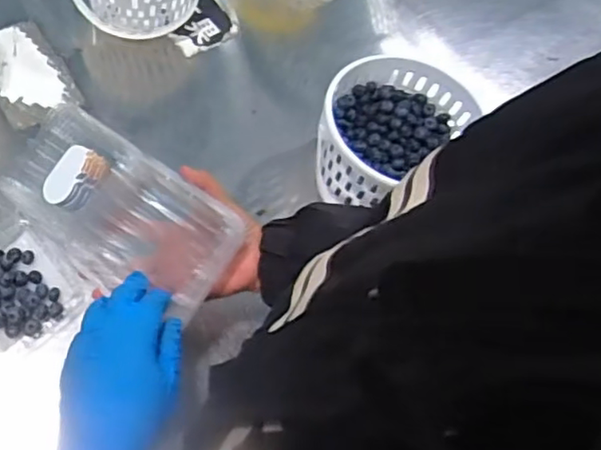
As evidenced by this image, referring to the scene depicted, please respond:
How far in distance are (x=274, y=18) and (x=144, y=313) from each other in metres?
0.606

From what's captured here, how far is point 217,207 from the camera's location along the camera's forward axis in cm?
49.7

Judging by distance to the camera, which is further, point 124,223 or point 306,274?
point 124,223

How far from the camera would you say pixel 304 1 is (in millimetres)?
922

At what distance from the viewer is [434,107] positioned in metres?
0.755

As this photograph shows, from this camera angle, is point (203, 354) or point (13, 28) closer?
point (203, 354)

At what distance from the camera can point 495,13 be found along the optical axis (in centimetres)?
101.6

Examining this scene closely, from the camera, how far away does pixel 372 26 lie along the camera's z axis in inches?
36.30

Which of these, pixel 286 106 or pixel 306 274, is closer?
pixel 306 274

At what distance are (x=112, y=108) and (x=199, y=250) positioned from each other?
29.8cm

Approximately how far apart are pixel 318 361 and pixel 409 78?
0.574m

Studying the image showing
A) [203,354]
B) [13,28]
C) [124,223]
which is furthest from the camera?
[13,28]

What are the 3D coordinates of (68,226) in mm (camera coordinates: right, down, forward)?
(-217, 3, 547)

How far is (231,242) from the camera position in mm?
498

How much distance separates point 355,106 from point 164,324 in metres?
0.376

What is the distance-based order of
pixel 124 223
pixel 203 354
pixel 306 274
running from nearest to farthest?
pixel 306 274
pixel 124 223
pixel 203 354

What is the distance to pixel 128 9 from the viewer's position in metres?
0.744

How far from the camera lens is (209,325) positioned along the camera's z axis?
0.669m

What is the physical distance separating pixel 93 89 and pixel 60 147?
17.5cm

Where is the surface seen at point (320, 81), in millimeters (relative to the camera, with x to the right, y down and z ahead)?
(25, -197, 839)

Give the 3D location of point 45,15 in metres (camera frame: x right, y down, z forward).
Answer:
(-0.368, -0.300, 0.799)

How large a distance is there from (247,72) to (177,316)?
1.449 feet

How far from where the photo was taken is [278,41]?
2.861 feet
